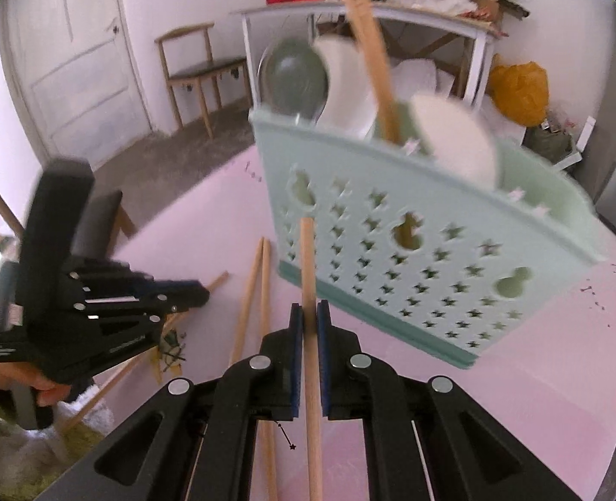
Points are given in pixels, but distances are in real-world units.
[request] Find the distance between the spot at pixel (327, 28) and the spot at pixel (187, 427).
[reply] approx. 2.005 m
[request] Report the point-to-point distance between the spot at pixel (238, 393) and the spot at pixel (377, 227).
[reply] approx. 0.089 m
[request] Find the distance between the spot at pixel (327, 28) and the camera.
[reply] approx. 1.312 m
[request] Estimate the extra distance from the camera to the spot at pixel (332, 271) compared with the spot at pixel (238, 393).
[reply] approx. 0.102 m
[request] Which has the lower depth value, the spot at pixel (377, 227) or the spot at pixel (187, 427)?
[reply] the spot at pixel (187, 427)
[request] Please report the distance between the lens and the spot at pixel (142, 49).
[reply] approx. 0.990 m
